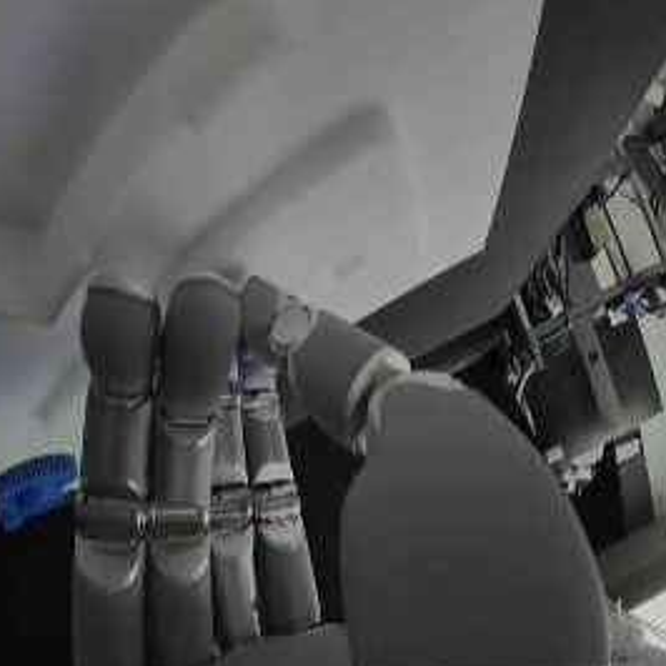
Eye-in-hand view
Estimate the distance that separates the spot at pixel (224, 158) and the spot at pixel (522, 93). (in millimetres) No need to be exact.
102 millimetres
Is it the case that the spot at pixel (181, 158) lies farther from the camera than the spot at pixel (522, 93)? True or false?
False
how much further back is the spot at pixel (66, 354) compared to the spot at pixel (224, 158)
(in millimetres) No need to be exact.
22 millimetres
Between the spot at pixel (71, 441) and the spot at pixel (429, 68), which is at greater depth?
The spot at pixel (71, 441)
